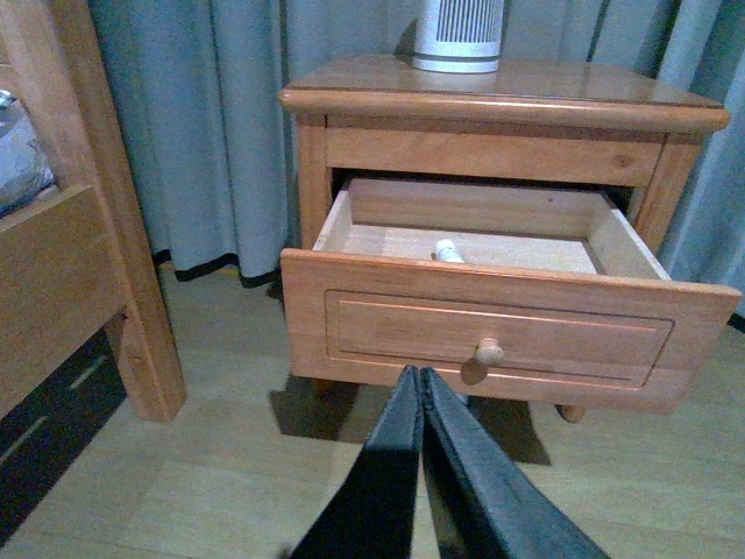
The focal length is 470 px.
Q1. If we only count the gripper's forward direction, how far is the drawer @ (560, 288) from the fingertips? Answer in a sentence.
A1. Ignoring sideways offset, the drawer @ (560, 288) is ahead of the fingertips along the gripper's axis by 24.7 cm.

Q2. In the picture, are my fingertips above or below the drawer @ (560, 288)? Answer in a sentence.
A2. The fingertips appear below the drawer @ (560, 288) in the picture.

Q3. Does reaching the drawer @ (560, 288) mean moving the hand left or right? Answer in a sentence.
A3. The side of the gripper that the drawer @ (560, 288) is on is the right.

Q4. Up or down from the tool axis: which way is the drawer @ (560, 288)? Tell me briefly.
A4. The gripper should go down.

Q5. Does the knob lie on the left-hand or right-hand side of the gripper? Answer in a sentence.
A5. From the hand's current position, the knob is to the right.

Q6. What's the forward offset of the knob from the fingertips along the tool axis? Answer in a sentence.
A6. Projected onto the approach axis, the distance from the fingertips to the knob comes to 23.8 cm.

